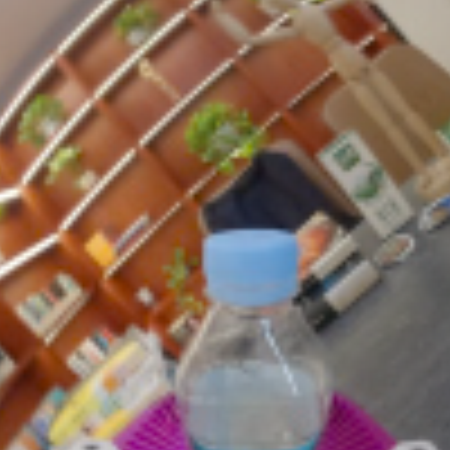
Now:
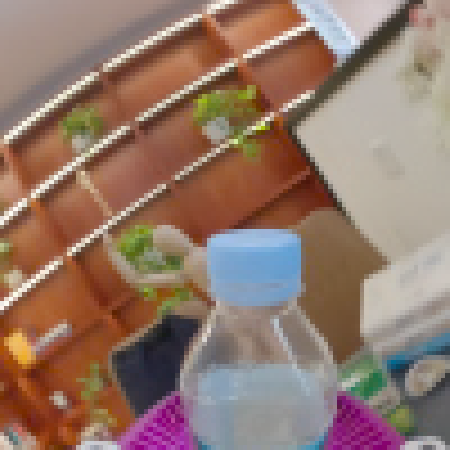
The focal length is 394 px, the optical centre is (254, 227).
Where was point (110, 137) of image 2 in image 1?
[166, 26]
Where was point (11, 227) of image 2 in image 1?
[77, 131]
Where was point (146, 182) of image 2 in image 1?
[210, 62]
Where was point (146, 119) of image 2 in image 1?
[200, 3]
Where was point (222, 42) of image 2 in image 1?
out of view
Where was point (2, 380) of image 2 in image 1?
[84, 285]
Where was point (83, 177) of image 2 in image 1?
[145, 68]
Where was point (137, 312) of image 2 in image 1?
[216, 191]
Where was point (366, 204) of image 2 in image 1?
[438, 39]
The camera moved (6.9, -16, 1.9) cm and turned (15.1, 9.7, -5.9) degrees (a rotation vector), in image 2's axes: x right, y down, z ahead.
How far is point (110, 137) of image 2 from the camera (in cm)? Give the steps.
Same point in image 1: (166, 26)
Lens distortion: too large to triangulate
Depth by eye ≈ 224.3 cm
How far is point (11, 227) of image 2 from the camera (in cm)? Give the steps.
Same point in image 1: (77, 131)
Lens distortion: too large to triangulate
Depth by eye ≈ 222.2 cm
